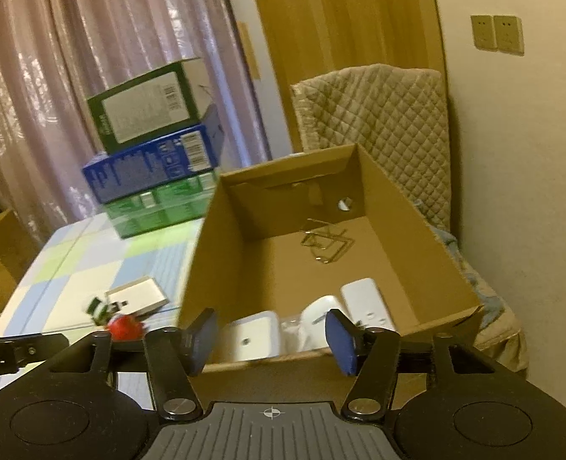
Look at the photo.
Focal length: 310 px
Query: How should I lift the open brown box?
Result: Keep it upright, supporting the base
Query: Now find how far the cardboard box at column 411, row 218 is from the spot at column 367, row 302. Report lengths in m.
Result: Somewhere around 0.109 meters.
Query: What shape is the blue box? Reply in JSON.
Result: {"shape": "rectangular cuboid"}
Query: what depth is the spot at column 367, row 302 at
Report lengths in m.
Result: The depth is 0.338 meters.
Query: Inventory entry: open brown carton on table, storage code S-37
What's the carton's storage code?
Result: S-37
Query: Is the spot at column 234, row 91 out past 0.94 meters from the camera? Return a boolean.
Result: True
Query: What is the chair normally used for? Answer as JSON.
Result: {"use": "sitting"}
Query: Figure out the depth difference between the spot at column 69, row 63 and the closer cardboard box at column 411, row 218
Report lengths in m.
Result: by 0.856 meters
